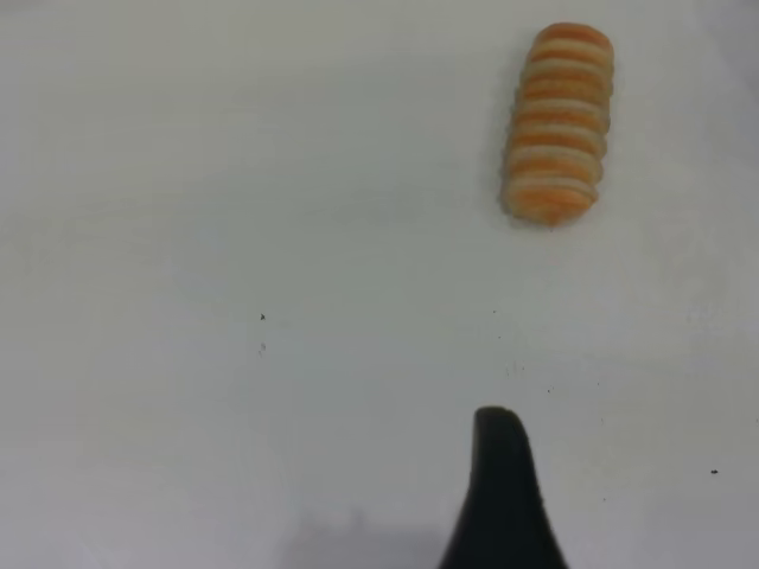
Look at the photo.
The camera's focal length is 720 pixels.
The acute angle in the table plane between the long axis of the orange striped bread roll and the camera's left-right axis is 78°.
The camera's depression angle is 71°.
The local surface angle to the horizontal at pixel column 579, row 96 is 10°.
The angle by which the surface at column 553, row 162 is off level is 10°.
